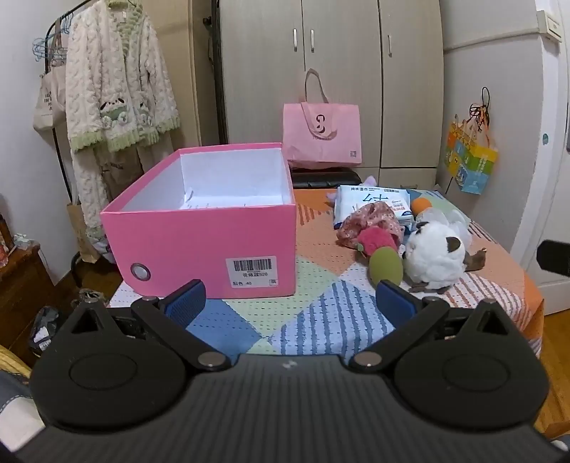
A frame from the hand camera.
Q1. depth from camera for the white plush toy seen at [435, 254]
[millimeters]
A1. 248 millimeters

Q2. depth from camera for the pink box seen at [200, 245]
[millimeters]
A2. 241 millimeters

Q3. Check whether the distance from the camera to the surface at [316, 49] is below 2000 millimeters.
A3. yes

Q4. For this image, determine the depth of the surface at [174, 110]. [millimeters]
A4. 1029 millimeters

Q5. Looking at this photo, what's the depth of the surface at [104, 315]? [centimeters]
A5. 7.1 centimeters

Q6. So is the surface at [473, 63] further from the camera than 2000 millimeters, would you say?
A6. no

